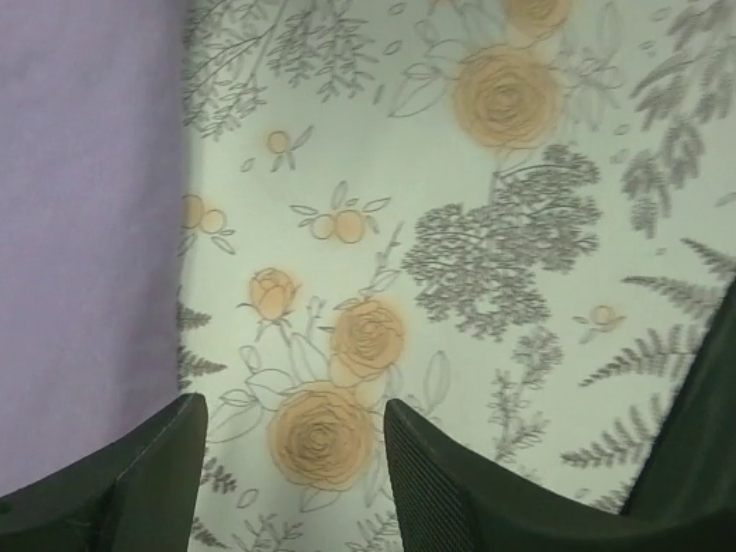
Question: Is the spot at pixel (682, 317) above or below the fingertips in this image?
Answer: Above.

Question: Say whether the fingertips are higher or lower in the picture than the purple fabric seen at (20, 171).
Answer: Lower.

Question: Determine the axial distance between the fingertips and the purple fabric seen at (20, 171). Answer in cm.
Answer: ~10.1 cm.

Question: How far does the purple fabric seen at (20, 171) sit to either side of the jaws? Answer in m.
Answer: Left 0.104 m.

